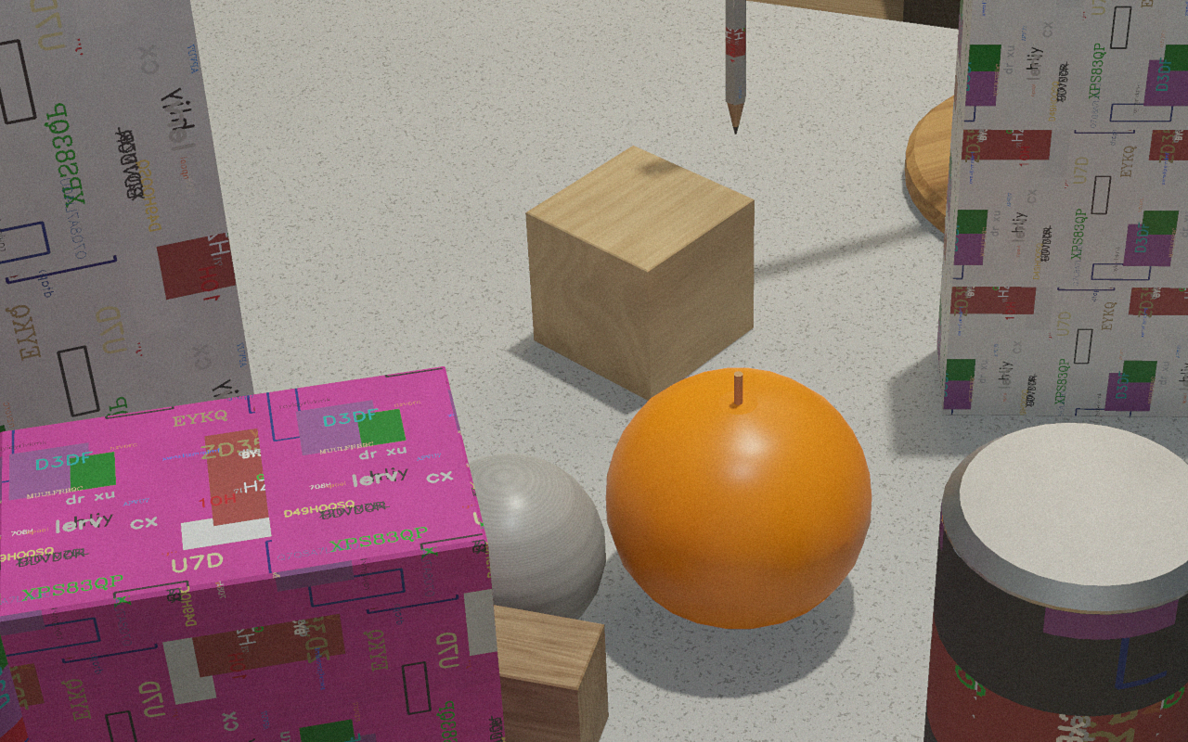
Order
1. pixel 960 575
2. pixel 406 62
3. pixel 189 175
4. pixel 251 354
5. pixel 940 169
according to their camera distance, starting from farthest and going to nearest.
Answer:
pixel 406 62
pixel 940 169
pixel 251 354
pixel 189 175
pixel 960 575

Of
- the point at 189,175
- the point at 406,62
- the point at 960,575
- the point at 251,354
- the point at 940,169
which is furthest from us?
the point at 406,62

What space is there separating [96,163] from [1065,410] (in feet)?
1.059

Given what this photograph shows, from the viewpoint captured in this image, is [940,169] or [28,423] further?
[940,169]

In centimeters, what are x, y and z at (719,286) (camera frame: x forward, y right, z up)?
(76.7, 4.2, 2.9)

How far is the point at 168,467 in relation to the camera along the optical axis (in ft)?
1.674

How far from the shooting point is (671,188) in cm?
76.8

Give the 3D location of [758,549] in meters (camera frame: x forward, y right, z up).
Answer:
(0.632, 0.046, -0.050)

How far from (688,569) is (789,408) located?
0.178ft

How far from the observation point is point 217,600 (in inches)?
18.97

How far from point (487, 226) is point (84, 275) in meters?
0.229

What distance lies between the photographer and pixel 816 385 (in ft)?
2.521

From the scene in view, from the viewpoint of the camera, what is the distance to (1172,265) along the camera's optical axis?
27.98 inches

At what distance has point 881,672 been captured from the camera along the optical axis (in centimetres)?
66.1

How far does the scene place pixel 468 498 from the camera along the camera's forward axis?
0.498 metres

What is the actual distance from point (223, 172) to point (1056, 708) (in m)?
0.465

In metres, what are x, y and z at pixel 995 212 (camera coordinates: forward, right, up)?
(0.703, 0.124, 0.049)

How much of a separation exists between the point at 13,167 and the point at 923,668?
29.3 centimetres

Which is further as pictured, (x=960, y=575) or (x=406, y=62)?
(x=406, y=62)

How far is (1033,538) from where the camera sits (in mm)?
523

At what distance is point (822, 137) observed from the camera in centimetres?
89.2

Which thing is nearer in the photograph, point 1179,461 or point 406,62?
point 1179,461

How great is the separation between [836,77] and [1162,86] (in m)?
0.268
